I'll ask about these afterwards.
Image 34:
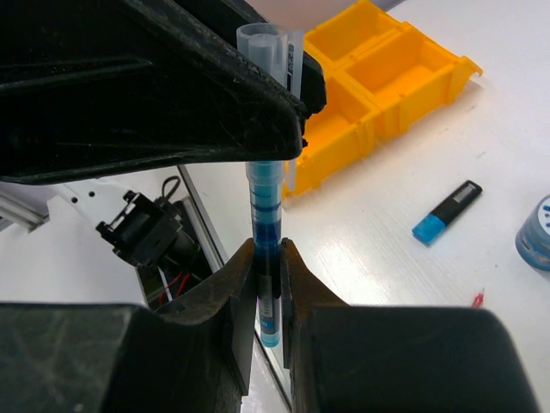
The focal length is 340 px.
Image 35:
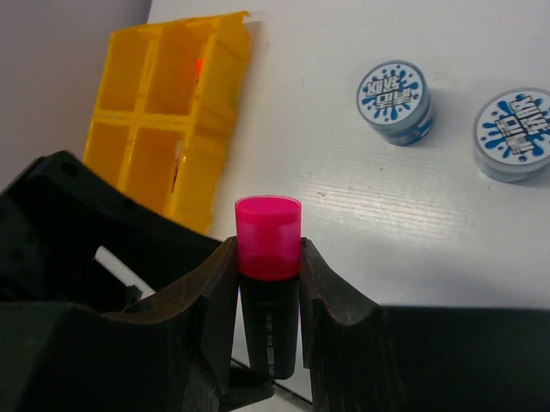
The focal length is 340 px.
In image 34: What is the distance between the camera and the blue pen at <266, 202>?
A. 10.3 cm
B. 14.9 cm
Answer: A
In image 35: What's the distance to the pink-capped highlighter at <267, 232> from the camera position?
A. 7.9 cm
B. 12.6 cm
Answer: B
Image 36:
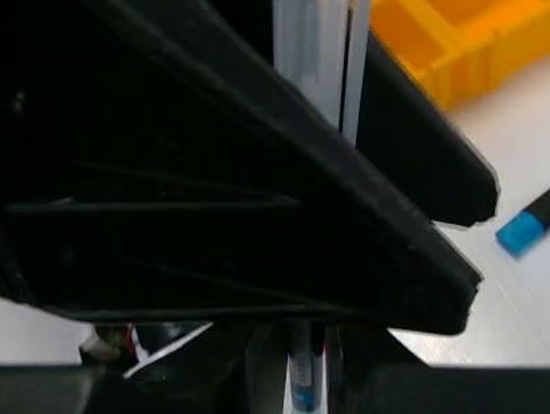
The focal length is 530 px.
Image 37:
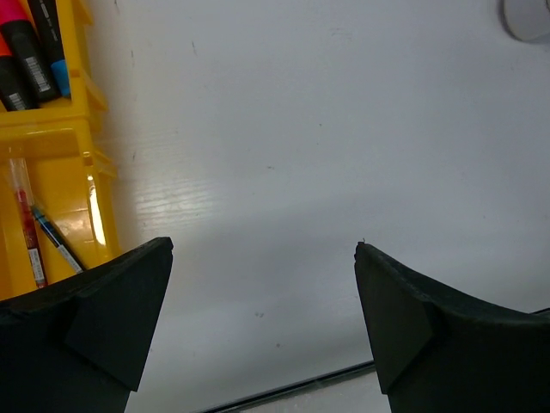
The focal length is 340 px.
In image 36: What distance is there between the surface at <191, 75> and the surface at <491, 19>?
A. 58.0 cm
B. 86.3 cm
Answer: A
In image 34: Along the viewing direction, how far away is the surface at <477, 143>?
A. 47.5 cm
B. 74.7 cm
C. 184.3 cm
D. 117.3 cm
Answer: A
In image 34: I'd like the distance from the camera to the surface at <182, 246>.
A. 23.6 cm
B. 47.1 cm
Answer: B
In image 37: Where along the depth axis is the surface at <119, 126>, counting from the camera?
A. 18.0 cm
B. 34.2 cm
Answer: B
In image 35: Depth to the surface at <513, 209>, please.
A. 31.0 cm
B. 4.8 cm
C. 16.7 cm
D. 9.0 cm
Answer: A
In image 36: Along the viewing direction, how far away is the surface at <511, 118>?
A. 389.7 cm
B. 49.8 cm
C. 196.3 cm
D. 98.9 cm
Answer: B
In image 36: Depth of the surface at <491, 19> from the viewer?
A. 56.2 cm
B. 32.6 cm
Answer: A
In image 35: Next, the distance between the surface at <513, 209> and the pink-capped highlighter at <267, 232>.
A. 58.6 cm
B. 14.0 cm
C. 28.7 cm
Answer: C
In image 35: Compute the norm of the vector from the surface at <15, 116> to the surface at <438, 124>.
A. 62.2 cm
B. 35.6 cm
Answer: A
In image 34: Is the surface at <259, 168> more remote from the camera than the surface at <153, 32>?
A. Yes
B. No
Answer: A
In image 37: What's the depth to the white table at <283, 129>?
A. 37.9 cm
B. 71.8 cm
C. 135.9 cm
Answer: A
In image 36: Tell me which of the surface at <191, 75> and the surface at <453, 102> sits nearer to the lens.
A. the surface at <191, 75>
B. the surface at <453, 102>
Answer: A
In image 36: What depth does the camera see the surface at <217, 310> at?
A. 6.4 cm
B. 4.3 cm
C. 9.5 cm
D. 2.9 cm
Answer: C
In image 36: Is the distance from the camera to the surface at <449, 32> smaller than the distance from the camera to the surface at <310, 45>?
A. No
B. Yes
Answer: A
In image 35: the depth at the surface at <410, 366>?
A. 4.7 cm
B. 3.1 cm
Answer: B
